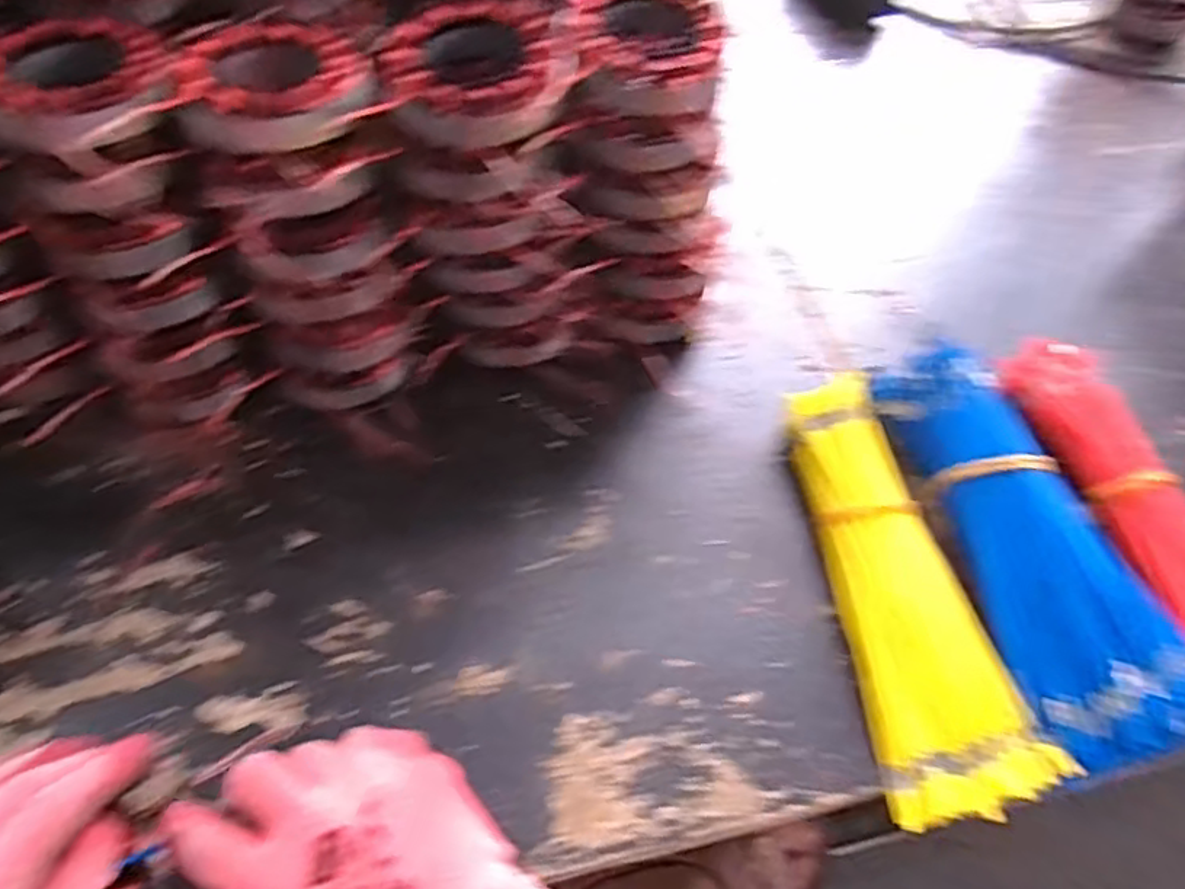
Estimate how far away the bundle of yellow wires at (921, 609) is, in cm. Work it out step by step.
Edges: (786, 405), (1008, 810)
Actual span ≈ 24.5 cm
Span in the image = √((1008 − 786)² + (810 − 405)²) = 462 px
Focal length ≈ 840 px
Depth = focal length × actual span / span in the image = 840 × 24.5 / 462 = 44.5 cm
